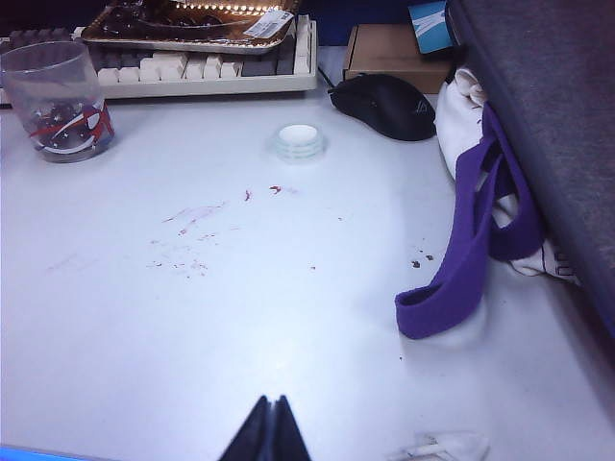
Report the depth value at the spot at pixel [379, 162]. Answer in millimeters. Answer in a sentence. In camera coordinates, the spot at pixel [379, 162] has a depth of 399 mm.
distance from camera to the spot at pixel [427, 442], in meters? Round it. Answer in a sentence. In this image, the depth of the spot at pixel [427, 442] is roughly 0.21 m.
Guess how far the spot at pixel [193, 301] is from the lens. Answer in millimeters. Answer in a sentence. Looking through the camera, the spot at pixel [193, 301] is about 279 mm away.
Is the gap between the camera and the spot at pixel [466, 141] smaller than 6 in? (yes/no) No.
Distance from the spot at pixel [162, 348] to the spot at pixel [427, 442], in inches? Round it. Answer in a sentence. The estimated distance from the spot at pixel [162, 348] to the spot at pixel [427, 442] is 6 in.
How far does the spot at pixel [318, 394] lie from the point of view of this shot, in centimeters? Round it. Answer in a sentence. The depth of the spot at pixel [318, 394] is 23 cm.
